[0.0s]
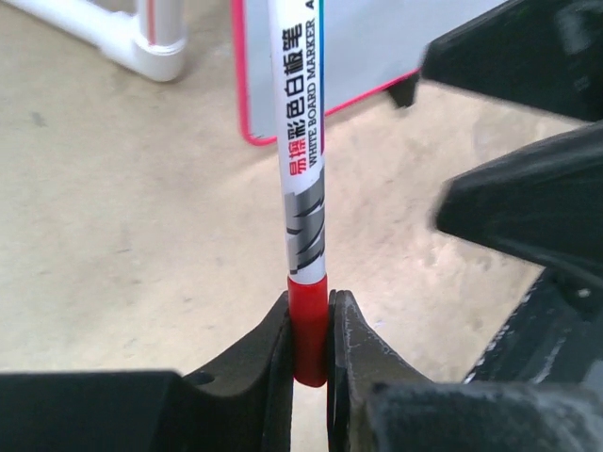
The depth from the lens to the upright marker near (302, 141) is 9 cm.
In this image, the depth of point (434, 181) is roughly 39 cm.
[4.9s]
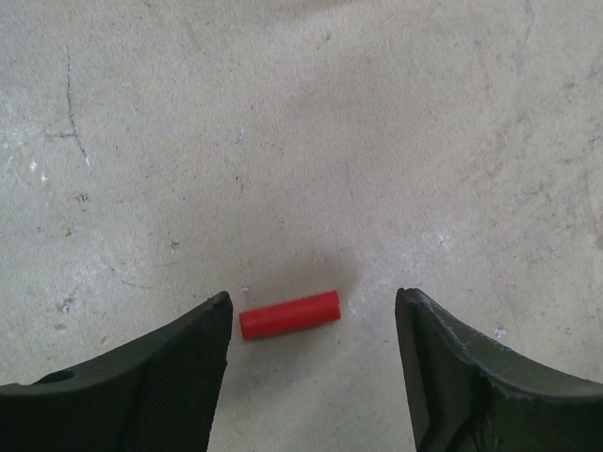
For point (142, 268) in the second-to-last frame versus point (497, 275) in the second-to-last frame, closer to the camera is point (142, 268) in the second-to-last frame.
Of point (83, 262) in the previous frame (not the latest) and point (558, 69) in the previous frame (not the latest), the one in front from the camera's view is point (558, 69) in the previous frame (not the latest).
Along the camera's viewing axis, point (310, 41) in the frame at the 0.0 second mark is 8 cm out.
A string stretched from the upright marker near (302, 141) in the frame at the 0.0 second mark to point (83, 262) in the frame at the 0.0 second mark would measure 24 cm.
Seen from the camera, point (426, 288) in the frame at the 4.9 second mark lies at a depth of 18 cm.
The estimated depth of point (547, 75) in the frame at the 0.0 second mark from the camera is 14 cm.
